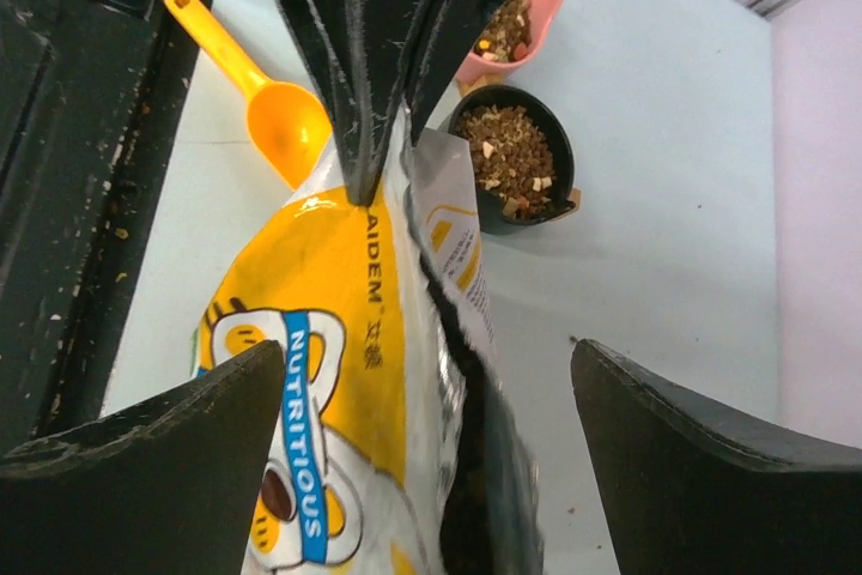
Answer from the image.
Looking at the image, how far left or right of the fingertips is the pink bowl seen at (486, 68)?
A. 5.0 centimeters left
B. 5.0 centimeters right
B
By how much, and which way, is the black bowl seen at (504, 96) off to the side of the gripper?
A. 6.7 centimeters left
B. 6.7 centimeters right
B
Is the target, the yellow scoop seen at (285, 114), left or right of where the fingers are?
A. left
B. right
A
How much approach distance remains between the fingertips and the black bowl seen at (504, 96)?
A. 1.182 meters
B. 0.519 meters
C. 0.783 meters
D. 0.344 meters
D
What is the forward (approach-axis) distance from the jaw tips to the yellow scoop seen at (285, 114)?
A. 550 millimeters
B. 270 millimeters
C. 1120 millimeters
B
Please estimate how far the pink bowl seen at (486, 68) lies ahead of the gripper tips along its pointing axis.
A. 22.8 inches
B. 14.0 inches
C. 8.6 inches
B
